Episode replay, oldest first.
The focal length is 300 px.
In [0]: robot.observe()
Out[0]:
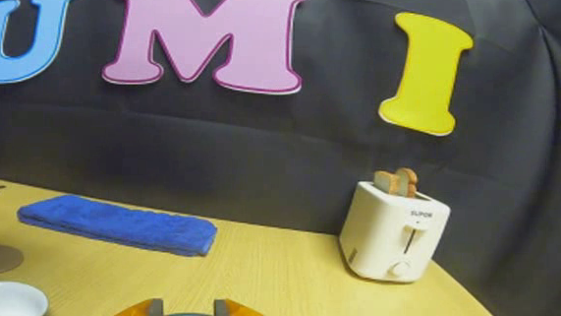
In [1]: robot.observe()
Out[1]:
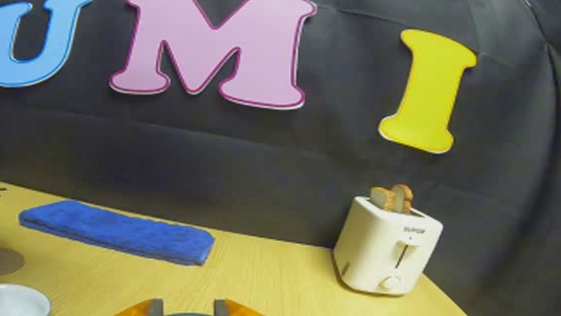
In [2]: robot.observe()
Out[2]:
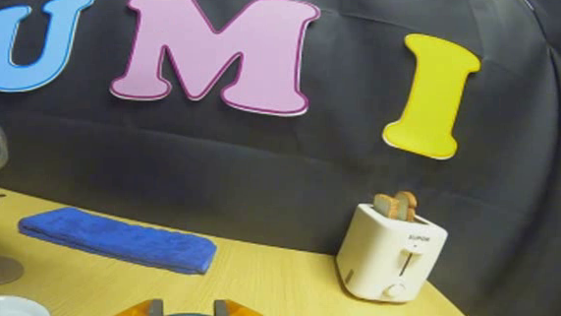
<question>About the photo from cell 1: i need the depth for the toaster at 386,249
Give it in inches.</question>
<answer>approx. 16 in</answer>
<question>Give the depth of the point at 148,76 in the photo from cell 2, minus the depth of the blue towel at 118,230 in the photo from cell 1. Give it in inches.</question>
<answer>3 in</answer>
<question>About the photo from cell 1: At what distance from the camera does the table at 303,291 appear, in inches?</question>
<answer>approx. 16 in</answer>
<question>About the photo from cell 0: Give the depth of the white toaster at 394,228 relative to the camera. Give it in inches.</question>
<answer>approx. 16 in</answer>
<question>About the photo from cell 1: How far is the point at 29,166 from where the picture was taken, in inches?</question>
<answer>approx. 21 in</answer>
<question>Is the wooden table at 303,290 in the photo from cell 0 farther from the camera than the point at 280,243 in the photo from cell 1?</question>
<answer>no</answer>
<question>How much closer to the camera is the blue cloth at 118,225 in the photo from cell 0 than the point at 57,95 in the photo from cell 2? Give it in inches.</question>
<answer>3 in</answer>
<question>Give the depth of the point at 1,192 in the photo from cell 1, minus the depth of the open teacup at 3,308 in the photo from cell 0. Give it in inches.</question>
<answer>13 in</answer>
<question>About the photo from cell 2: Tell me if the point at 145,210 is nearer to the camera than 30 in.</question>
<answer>yes</answer>
